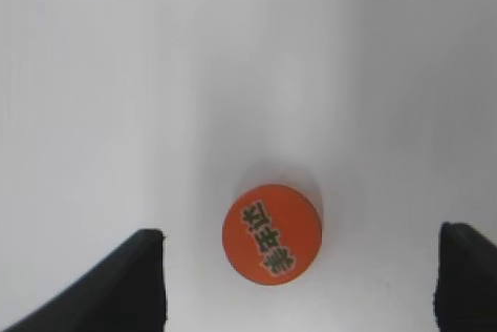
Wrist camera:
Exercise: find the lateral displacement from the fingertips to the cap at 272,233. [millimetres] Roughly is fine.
8 to the left
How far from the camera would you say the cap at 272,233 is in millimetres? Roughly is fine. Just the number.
145
